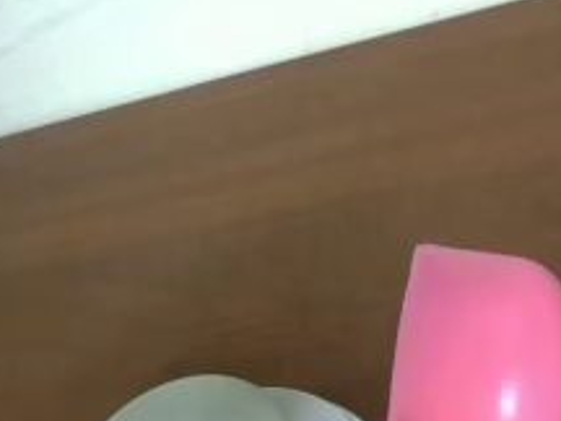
Query: Report the depth value at the point at x=63, y=341.
Result: roughly 56.2cm
Query: Relative to the camera, is the point at x=383, y=232 nearer than the point at x=19, y=326? (yes/no)
Result: yes
Query: In this image, is the point at x=261, y=253 over 100cm away from the camera? (yes/no)
Result: no
Query: How far away does the point at x=120, y=92 sit from the point where this was shot?
Result: roughly 70.2cm
